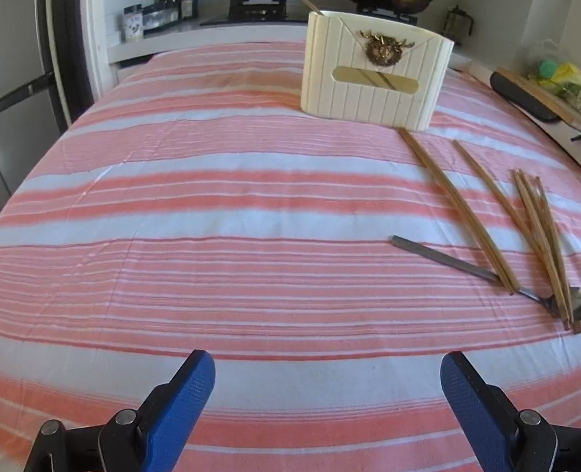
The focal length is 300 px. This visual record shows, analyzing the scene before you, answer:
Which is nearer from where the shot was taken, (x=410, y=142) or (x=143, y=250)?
(x=143, y=250)

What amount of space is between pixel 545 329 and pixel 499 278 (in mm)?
53

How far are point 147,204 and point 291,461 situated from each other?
20.2cm

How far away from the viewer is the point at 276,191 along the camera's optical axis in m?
0.230

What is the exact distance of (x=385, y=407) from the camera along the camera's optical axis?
0.120m

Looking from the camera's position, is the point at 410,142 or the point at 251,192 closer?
the point at 251,192

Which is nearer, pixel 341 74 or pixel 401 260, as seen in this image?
pixel 401 260

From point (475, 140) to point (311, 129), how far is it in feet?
0.743

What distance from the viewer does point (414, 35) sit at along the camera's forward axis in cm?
24.3

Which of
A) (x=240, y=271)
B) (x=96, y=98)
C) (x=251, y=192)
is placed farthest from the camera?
(x=96, y=98)

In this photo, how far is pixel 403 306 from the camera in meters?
0.162

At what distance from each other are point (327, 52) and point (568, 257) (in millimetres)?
322

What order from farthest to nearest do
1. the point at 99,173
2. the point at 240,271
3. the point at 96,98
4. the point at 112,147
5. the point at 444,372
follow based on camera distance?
the point at 96,98 → the point at 112,147 → the point at 99,173 → the point at 240,271 → the point at 444,372

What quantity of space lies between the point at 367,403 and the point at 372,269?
8.4 cm

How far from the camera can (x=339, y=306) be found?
0.162 meters

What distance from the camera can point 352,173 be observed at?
0.827 feet

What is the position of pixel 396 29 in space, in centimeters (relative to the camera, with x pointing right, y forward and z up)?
(9.8, 24.2, 21.6)

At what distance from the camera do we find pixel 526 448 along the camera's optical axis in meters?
0.041

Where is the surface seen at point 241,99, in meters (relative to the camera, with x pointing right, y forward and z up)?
(-0.067, 0.360, 0.178)

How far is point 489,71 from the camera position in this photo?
0.586 metres

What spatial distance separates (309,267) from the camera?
0.180 meters

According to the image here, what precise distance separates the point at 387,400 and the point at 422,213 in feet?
0.488

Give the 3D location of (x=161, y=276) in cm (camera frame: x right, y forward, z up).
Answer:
(-7.9, 17.2, -2.3)
